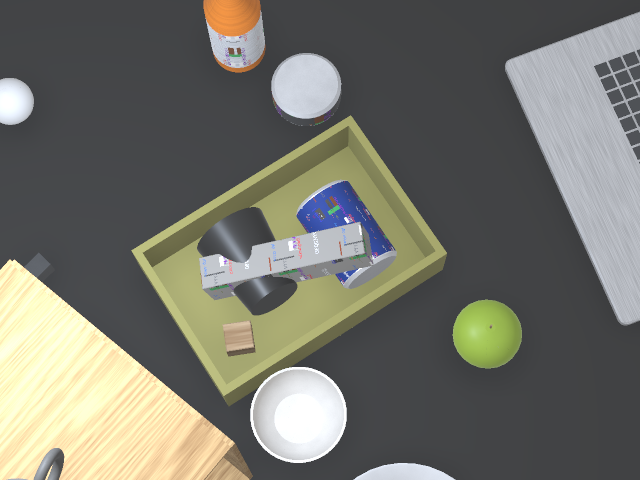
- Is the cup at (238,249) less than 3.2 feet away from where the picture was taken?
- No
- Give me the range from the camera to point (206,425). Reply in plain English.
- Close to 4.5 feet.
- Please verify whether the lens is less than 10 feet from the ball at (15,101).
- Yes
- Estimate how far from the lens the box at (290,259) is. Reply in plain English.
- Maybe 5.2 feet.
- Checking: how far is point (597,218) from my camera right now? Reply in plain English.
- 5.6 feet or so.
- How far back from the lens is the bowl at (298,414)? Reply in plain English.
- Its depth is about 5.4 feet.
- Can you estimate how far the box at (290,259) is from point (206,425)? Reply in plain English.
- 1.0 feet or so.
